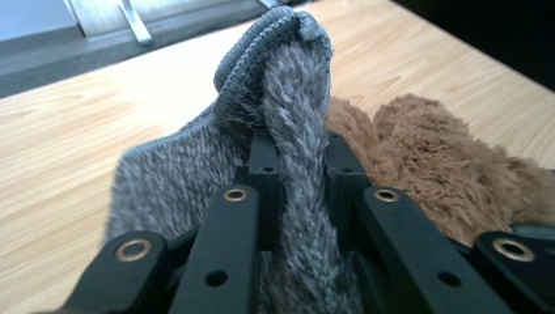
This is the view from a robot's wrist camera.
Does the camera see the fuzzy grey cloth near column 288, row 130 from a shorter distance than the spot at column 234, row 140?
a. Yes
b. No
a
